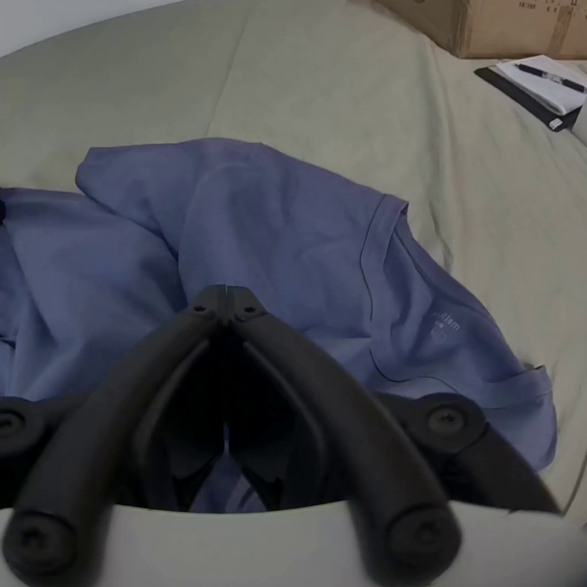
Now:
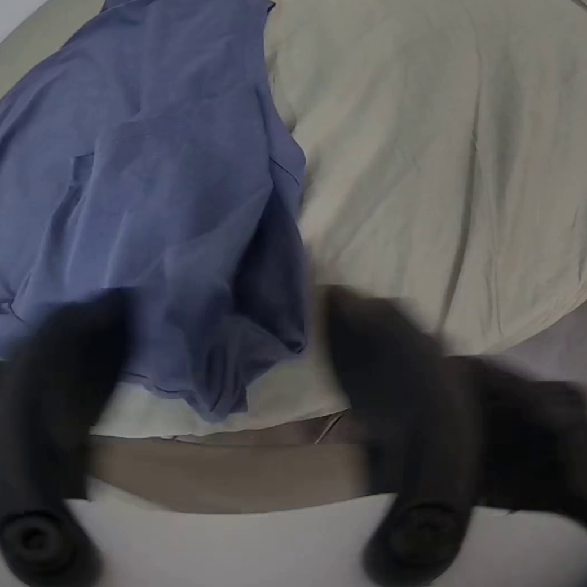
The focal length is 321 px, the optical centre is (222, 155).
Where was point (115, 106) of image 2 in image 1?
hidden
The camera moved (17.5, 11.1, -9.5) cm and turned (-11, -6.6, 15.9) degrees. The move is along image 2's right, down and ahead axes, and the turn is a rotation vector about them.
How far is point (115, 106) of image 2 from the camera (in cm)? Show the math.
Same point in image 1: hidden, so can't triangulate
Estimated depth ≈ 28.7 cm
